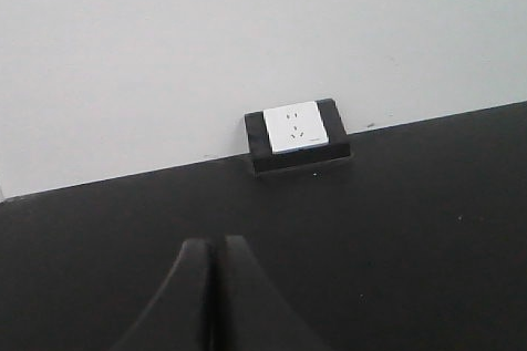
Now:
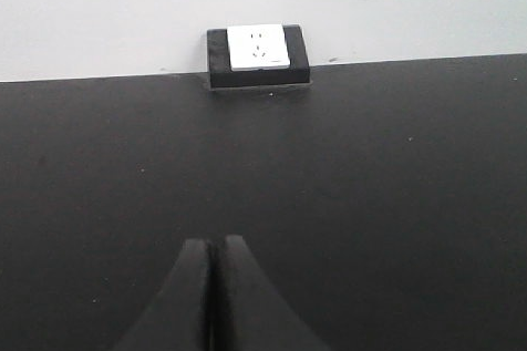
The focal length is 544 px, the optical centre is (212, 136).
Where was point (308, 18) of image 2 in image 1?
[339, 90]
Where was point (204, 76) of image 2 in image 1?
[247, 160]
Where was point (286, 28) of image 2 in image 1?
[320, 103]
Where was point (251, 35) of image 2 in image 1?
[287, 116]
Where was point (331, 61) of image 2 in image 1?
[369, 127]
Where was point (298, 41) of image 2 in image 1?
[333, 115]
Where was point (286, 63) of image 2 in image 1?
[324, 140]
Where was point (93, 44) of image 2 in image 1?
[139, 142]
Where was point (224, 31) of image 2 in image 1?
[260, 114]
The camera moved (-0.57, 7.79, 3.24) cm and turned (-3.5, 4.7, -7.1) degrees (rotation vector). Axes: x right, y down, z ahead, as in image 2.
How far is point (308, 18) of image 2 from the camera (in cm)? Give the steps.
Match in image 1: (339, 90)
Lens distortion: small
With the camera's turn undone = (339, 90) rotated by (3.5, -4.7, 7.1) degrees = (300, 71)
Disparity in y = 71 - 18 = 53 px
Pixels from centre = 71 - 136 = -65 px
Depth = (focal length * move down - pixels from centre * move ahead) / disparity = (544 * 7.79 - (-65) * 3.24) / 53 = (4237.76 - (-210.6)) / 53 = 4448.36 / 53 = 83.9 cm
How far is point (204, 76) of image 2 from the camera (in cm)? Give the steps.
Match in image 1: (247, 160)
Lens distortion: small
With the camera's turn undone = (247, 160) rotated by (3.5, -4.7, 7.1) degrees = (201, 128)
Disparity in y = 128 - 76 = 52 px
Pixels from centre = 128 - 136 = -8 px
Depth = (focal length * move down - pixels from centre * move ahead) / disparity = (544 * 7.79 - (-8) * 3.24) / 52 = (4237.76 - (-25.92)) / 52 = 4263.68 / 52 = 82.0 cm
